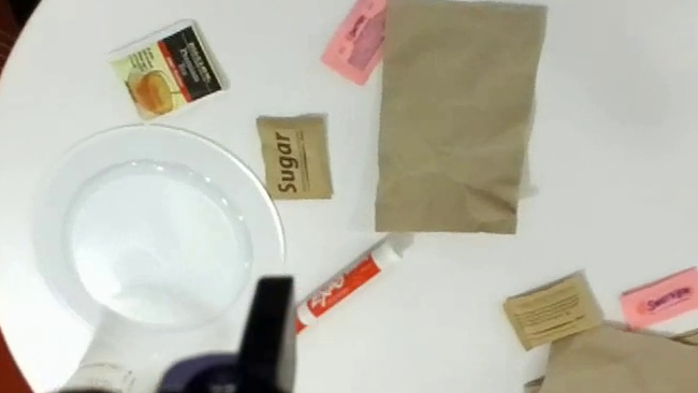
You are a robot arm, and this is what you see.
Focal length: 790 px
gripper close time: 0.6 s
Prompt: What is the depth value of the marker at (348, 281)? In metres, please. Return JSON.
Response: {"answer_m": 0.595}

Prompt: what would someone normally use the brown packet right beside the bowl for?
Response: It's for sweetening a drink like tea or coffee.

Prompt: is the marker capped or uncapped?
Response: capped

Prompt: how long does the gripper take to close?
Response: The gripper takes 0.6 s to close.

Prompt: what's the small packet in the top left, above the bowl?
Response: a tea bag packet

